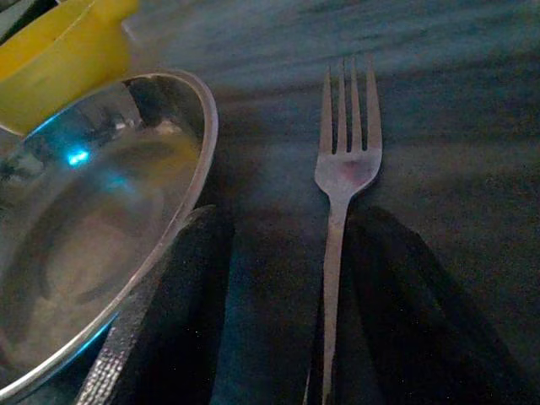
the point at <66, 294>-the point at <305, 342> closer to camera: the point at <305, 342>
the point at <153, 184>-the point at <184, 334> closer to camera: the point at <184, 334>
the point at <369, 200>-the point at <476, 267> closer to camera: the point at <476, 267>
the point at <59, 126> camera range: 18.8 centimetres
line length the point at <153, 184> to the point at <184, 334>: 11.4 centimetres
